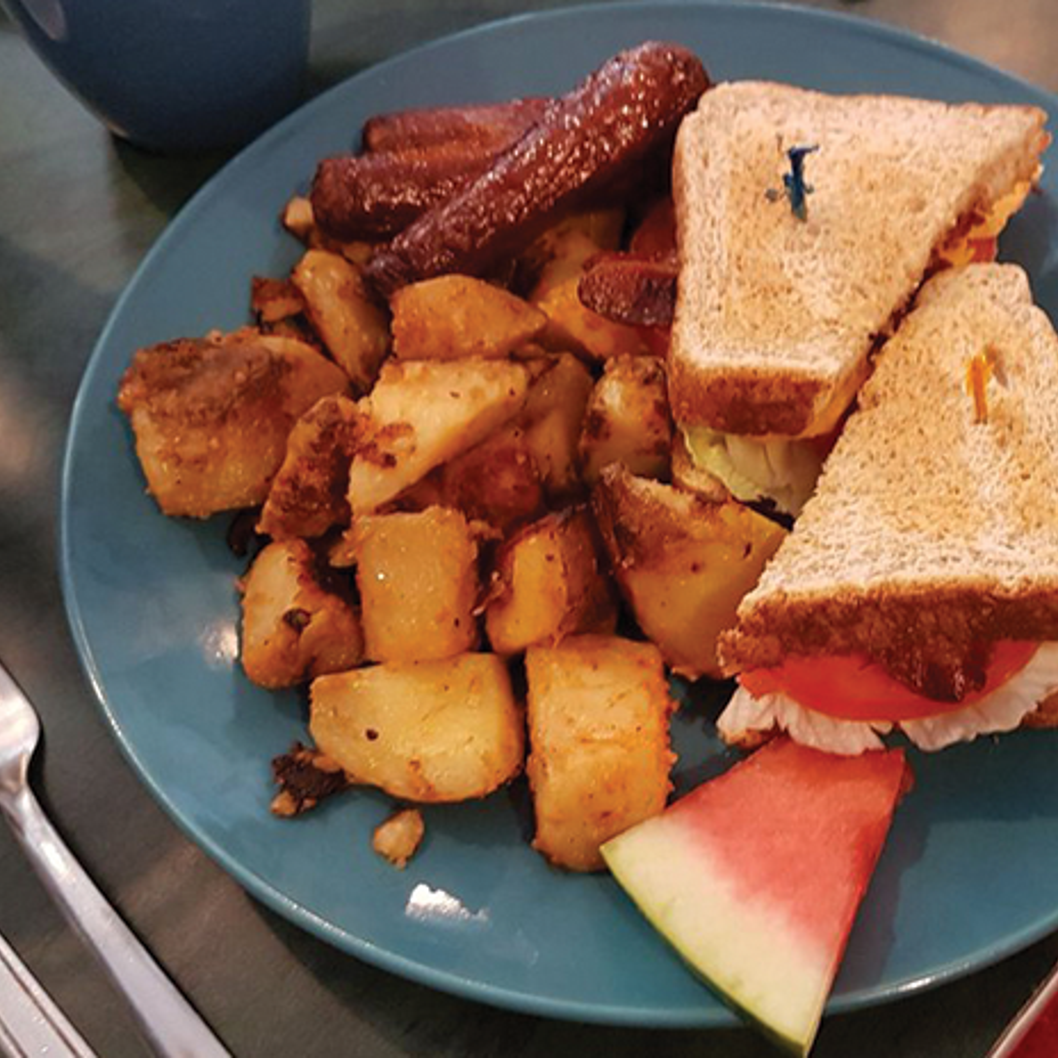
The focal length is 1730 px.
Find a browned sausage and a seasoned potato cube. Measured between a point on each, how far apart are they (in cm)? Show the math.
Browned sausage: at (550, 165), depth ≈ 39.3 cm
Seasoned potato cube: at (220, 416), depth ≈ 36.8 cm
Difference in the image plane ≈ 8.9 cm
Depth difference = 39.3 - 36.8 = 2.5 cm
Straight-line distance = √(difference in the image plane² + depth difference²) = √(8.9² + 2.5²) = 9.2 cm
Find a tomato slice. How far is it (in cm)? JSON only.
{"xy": [872, 685], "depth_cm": 34.8}
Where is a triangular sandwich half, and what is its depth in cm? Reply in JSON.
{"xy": [945, 543], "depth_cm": 36.1}
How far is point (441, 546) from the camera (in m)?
0.352
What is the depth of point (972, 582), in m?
0.347
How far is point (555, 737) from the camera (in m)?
0.335
